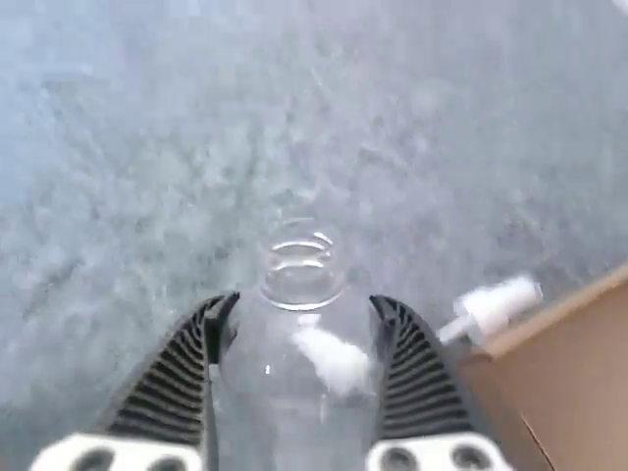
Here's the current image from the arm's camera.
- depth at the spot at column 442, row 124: 29.7 centimeters.
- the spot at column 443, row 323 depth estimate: 24.0 centimeters.
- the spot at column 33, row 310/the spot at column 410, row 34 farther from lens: The spot at column 410, row 34.
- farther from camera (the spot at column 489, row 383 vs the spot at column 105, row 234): The spot at column 105, row 234.
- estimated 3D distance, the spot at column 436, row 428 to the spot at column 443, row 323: 16.2 centimeters.
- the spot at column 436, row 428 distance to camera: 8.5 centimeters.
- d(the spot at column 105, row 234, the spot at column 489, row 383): 20.6 centimeters.
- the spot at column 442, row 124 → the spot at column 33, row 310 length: 26.2 centimeters.
